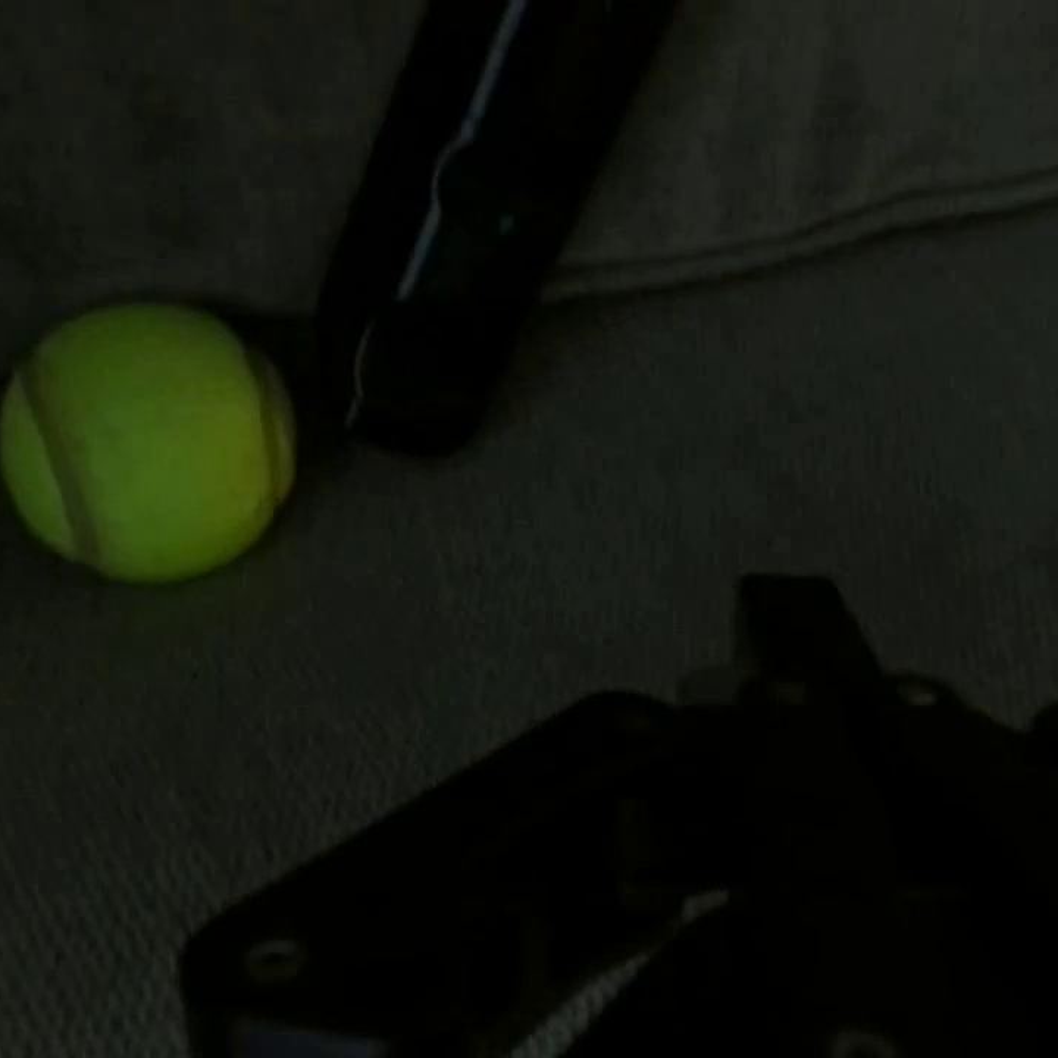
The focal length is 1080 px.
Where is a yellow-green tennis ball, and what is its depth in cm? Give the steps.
Position in the image: (146, 441)
Edges: (146, 303), (146, 584)
Apparent size = 584 − 303 = 281 px
Real size ≈ 6.1 cm
Depth = focal length × real size / apparent size = 1080 × 6.1 / 281 = 23.4 cm
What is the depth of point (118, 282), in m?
0.234
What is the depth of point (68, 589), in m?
0.247
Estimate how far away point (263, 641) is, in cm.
23.8
